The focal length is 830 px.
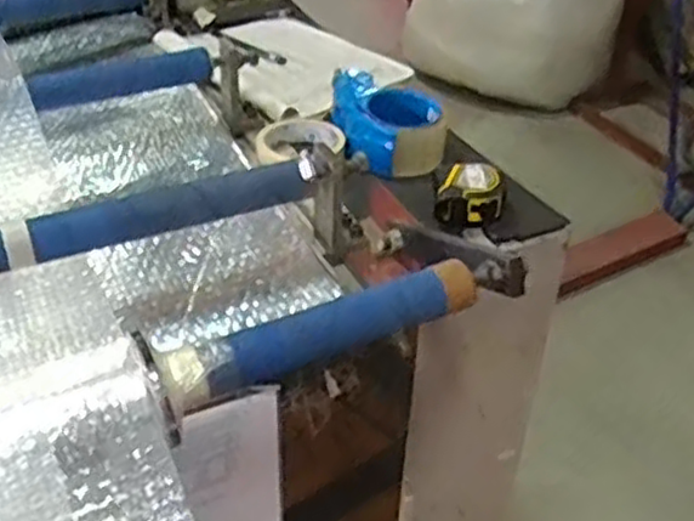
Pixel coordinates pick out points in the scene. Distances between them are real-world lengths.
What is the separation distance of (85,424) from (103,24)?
2.700 feet

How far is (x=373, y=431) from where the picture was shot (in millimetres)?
810

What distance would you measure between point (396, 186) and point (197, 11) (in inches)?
21.32

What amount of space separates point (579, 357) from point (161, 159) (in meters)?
1.084

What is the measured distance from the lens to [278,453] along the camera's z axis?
762 millimetres

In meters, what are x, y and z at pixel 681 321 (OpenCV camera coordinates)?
(0.715, 0.131, 1.797)

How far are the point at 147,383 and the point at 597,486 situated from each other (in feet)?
4.058

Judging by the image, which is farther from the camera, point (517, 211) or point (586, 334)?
point (586, 334)

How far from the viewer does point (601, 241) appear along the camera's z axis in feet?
6.701

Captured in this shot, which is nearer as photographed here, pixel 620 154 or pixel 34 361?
pixel 34 361

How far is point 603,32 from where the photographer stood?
2381 mm

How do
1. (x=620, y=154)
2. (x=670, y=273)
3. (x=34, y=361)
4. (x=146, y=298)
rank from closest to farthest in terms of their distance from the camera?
1. (x=34, y=361)
2. (x=146, y=298)
3. (x=670, y=273)
4. (x=620, y=154)

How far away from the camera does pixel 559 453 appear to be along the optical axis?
1565mm

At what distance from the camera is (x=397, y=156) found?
33.96 inches

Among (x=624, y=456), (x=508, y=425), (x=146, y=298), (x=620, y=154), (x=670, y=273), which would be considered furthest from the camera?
(x=620, y=154)

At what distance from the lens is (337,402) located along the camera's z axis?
75.3 centimetres

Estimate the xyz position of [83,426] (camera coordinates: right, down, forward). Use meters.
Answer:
(-0.152, 0.096, 0.466)

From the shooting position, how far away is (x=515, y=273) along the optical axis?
585 millimetres

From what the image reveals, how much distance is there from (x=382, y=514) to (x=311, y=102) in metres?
0.484

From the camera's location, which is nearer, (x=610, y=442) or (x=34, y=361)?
(x=34, y=361)

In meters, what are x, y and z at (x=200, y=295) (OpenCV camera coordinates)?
(-0.125, 0.030, 0.699)

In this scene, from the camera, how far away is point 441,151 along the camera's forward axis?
882 mm

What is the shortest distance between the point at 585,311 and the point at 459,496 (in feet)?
2.779
